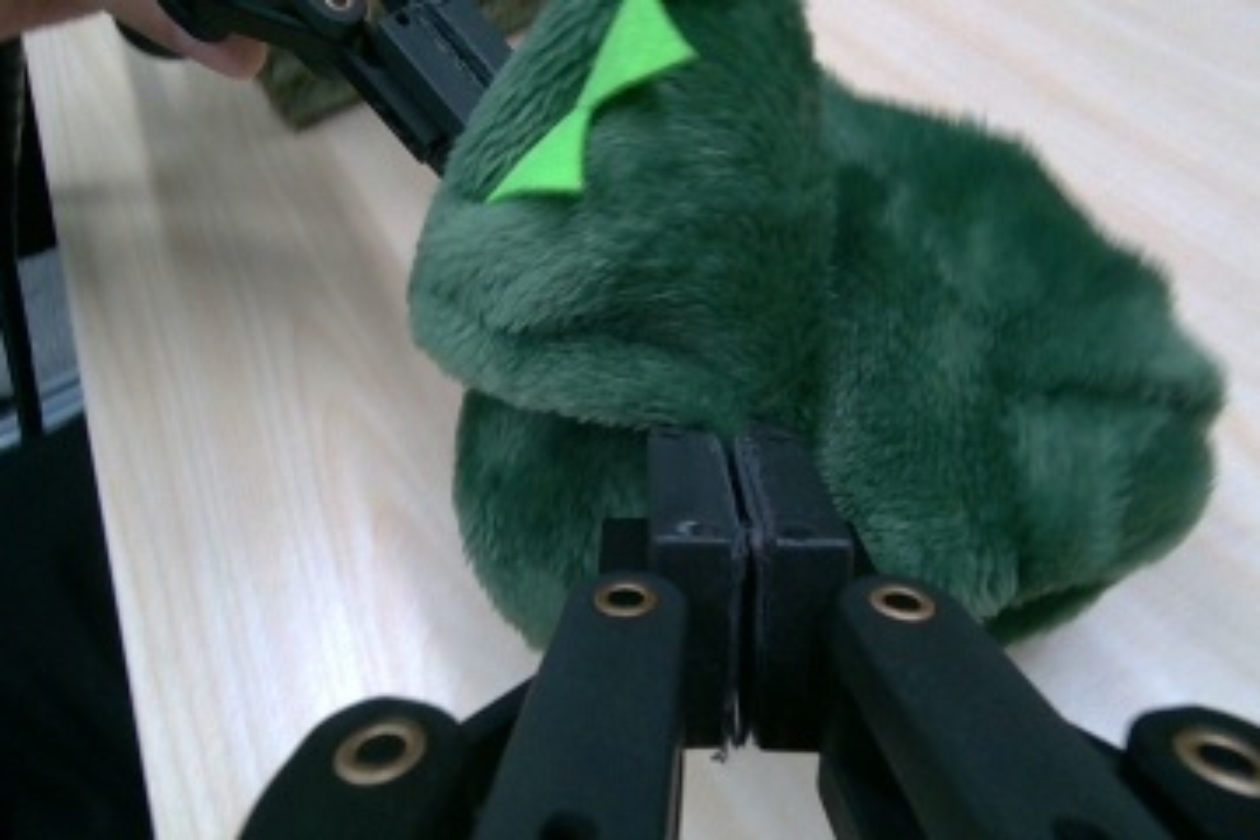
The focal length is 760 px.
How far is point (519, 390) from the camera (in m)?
0.099
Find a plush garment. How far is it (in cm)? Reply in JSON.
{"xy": [820, 271], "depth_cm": 9.9}
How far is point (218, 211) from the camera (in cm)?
28.5
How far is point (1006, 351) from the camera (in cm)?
13.0
